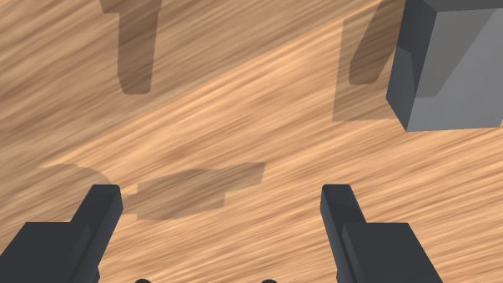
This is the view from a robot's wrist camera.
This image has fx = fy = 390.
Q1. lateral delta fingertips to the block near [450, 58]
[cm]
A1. right 9 cm

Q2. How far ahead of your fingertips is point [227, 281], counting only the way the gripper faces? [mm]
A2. approx. 60 mm

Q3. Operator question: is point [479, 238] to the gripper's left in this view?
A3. no

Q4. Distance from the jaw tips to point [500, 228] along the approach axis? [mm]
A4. approx. 54 mm

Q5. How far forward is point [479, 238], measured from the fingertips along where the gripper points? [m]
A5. approx. 0.06 m

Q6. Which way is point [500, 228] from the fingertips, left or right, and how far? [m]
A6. right 0.18 m

